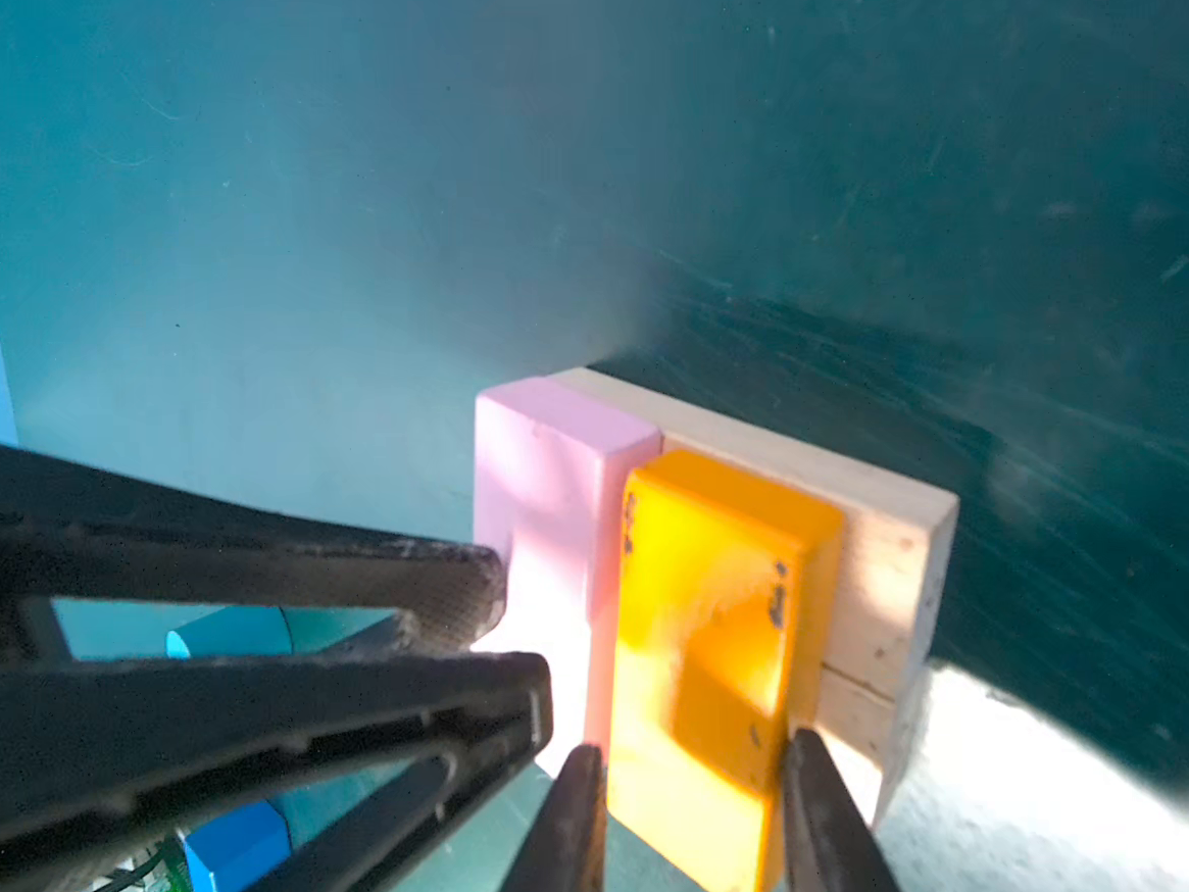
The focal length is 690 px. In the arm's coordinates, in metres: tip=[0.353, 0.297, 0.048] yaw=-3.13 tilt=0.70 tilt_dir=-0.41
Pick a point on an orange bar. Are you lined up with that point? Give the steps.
Orange bar: at (707, 629)
Where the gripper would land if lowered vertically: (685, 759)
Error right in the picture ≈ 0.004 m
Error up in the picture ≈ 0.021 m
Picture right, in the arm's axes = (cos(yaw), sin(yaw)) = (cos(-3.13), sin(-3.13)) = (-1.000, -0.012)
Picture up, in the arm's axes = (-sin(yaw), cos(yaw)) = (0.012, -1.000)
Move = error right · picture right + error up · picture up = 0.004 · (-1.000, -0.012) + 0.021 · (0.012, -1.000) = (-0.004, -0.021) m
Target = tip + move = (0.353, 0.297) + (-0.004, -0.021) = (0.349, 0.276) m
Length of the move = √((-0.004)² + (-0.021)²) = 0.021 m
Lined up (within 0.02 m)? 0.021 ≥ 0.02, so no
